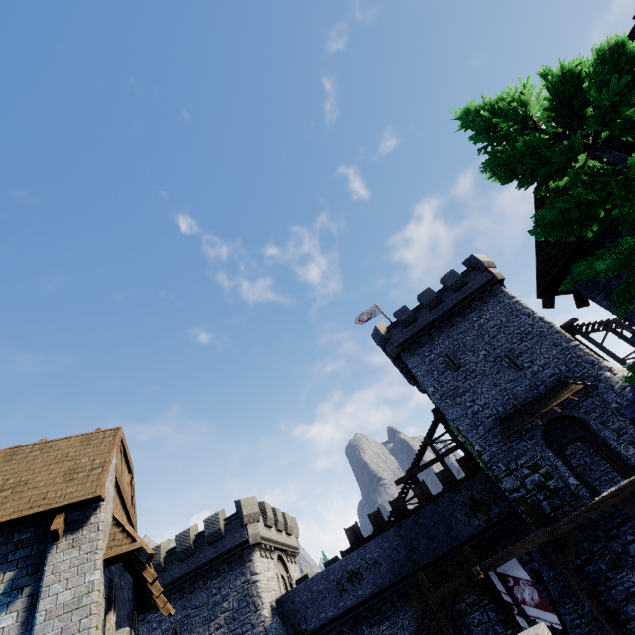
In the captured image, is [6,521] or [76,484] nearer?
[6,521]

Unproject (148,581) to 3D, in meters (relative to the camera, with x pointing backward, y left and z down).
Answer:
(-7.65, 4.08, 6.37)

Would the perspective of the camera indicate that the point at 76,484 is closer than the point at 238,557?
Yes

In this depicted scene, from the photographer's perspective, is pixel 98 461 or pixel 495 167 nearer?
pixel 495 167

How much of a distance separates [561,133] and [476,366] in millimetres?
19691

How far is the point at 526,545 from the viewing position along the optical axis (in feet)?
50.3

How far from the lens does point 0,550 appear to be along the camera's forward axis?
6680 millimetres

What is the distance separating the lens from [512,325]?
23.6m

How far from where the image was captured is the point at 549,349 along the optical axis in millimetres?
21625

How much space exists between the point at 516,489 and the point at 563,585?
444cm

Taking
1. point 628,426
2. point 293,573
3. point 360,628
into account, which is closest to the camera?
point 628,426

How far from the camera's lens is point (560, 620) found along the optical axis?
56.5 ft

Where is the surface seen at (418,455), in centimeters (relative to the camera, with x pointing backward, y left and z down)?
(-2547, -808, 1110)

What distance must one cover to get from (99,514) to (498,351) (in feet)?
79.5

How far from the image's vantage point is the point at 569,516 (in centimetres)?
1596

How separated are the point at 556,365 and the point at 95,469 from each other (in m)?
25.0

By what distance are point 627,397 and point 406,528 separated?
623 inches

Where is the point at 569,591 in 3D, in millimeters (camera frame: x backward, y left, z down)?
(-15250, -12081, 13177)

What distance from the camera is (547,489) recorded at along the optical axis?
18203mm

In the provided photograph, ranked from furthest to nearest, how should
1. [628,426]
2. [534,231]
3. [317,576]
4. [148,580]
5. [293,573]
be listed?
1. [293,573]
2. [317,576]
3. [628,426]
4. [148,580]
5. [534,231]

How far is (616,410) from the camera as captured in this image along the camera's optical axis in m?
18.4

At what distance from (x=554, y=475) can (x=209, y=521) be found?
24.2m

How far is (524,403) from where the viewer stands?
20.8 m
